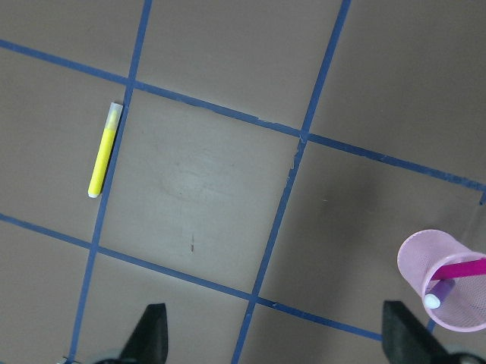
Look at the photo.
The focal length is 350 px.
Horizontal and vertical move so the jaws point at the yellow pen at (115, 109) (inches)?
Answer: About 7.4 inches left and 4.7 inches up.
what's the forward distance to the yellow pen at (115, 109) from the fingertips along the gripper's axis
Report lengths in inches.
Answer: 12.7 inches.
